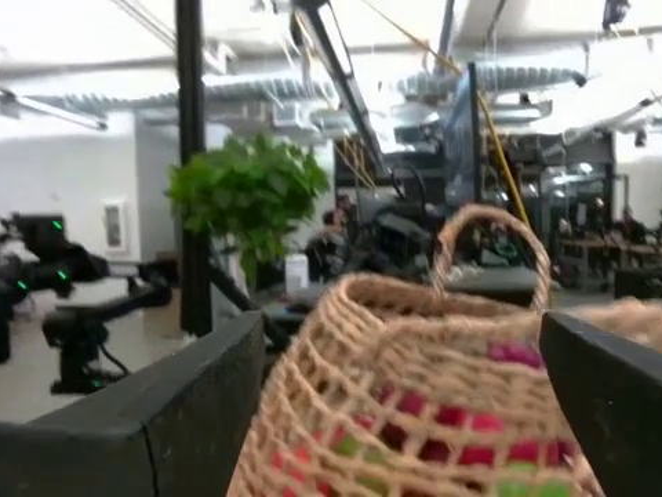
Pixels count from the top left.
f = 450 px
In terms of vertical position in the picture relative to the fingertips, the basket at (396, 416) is further down.
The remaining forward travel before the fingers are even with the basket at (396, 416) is 12 cm.
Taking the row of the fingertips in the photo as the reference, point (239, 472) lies below it.
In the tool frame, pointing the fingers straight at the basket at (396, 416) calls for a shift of 1 cm to the right and 13 cm down.
